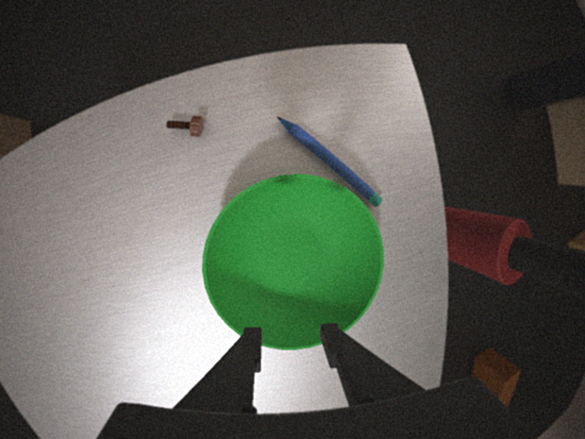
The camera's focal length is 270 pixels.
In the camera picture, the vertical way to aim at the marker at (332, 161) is up.
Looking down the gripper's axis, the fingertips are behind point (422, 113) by 136 mm.
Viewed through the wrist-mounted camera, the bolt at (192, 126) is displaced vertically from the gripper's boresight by 127 mm up.
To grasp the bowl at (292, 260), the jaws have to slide right.
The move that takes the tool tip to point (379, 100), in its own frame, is 101 mm to the right, 163 mm up and 134 mm forward.
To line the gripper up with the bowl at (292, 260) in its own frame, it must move 4 mm up.
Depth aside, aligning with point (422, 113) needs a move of 154 mm to the right and 157 mm up.
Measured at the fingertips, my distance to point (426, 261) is 213 mm.
